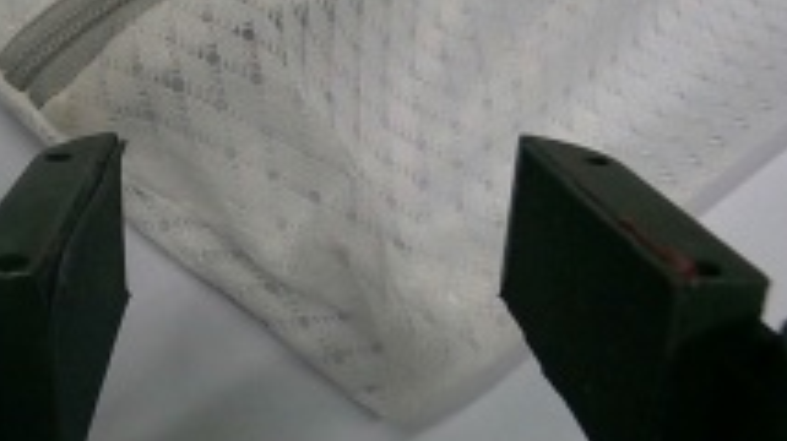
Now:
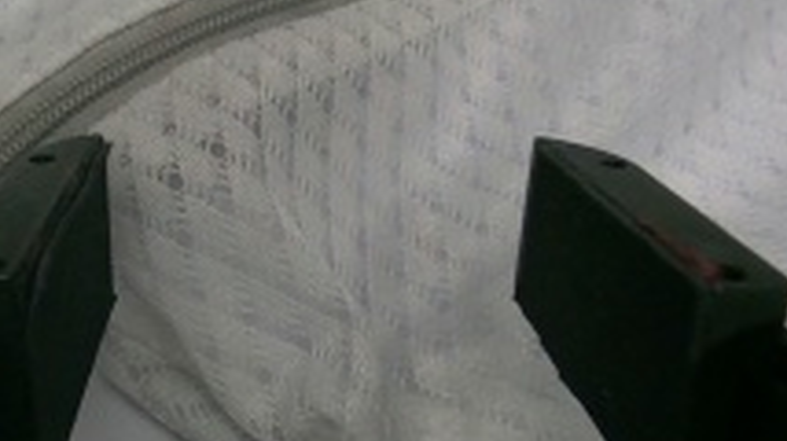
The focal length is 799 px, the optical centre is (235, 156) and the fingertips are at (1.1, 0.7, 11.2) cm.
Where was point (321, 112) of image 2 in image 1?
[326, 20]
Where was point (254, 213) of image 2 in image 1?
[279, 84]
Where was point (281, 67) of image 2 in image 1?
out of view
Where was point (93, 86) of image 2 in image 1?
out of view
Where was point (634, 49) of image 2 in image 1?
out of view
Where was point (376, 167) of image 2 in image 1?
[368, 70]
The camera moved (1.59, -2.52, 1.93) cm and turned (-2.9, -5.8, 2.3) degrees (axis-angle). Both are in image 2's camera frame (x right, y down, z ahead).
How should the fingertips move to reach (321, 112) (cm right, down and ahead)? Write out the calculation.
Same point in image 1: (326, 20)
Lens distortion: small
Without the rotation = (326, 20) rotated by (2.9, 5.8, -2.3) degrees = (404, -30)
Shift in y = -30 - 112 = -142 px
Pixels from centre = -30 - 156 = -186 px
Depth = (focal length * move down - pixels from centre * move ahead) / shift = (799 * (-2.52) - (-186) * 1.93) / (-142) = (-2013.48 - (-358.98)) / (-142) = -1654.5 / (-142) = 11.7 cm
Right of the camera = (x - centre x) * depth / focal length = (321 - 235) * 11.7 / 799 = 1.3 cm
Down from the camera = (y - centre y) * depth / focal length = (112 - 156) * 11.7 / 799 = -0.6 cm
Offset = (right, down, depth) - fingertips = (1.3, -0.6, 11.7) - (1.1, 0.7, 11.2) = (0.2, -1.3, 0.5) cm
Between the fingers? maybe
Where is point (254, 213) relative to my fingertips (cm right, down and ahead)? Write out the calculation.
Same point in image 1: (279, 84)
Lens distortion: small
Without the rotation = (279, 84) rotated by (2.9, 5.8, -2.3) degrees = (358, 39)
Shift in y = 39 - 213 = -174 px
Pixels from centre = 39 - 156 = -117 px
Depth = (focal length * move down - pixels from centre * move ahead) / shift = (799 * (-2.52) - (-117) * 1.93) / (-174) = (-2013.48 - (-225.81)) / (-174) = -1787.67 / (-174) = 10.3 cm
Right of the camera = (x - centre x) * depth / focal length = (254 - 235) * 10.3 / 799 = 0.2 cm
Down from the camera = (y - centre y) * depth / focal length = (213 - 156) * 10.3 / 799 = 0.7 cm
Offset = (right, down, depth) - fingertips = (0.2, 0.7, 10.3) - (1.1, 0.7, 11.2) = (-0.9, 0.0, -0.9) cm
Between the fingers? yes
